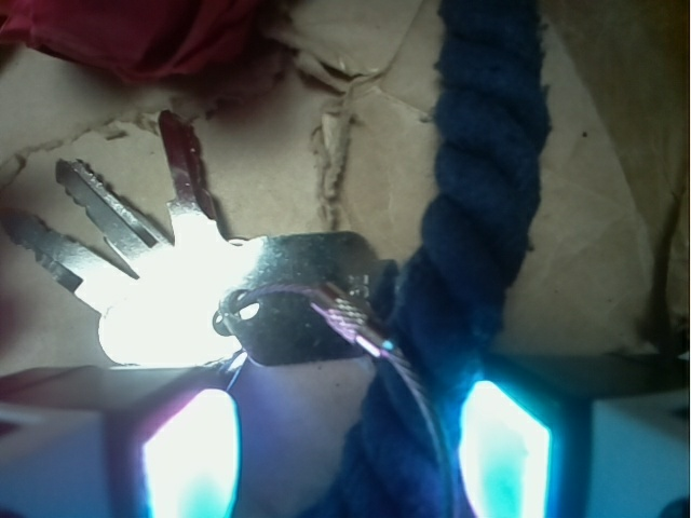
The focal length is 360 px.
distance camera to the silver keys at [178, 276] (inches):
2.7
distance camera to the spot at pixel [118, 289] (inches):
2.8
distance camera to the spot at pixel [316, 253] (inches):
2.5
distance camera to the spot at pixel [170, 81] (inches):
2.8
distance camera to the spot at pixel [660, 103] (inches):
2.6
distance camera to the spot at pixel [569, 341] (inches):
2.6
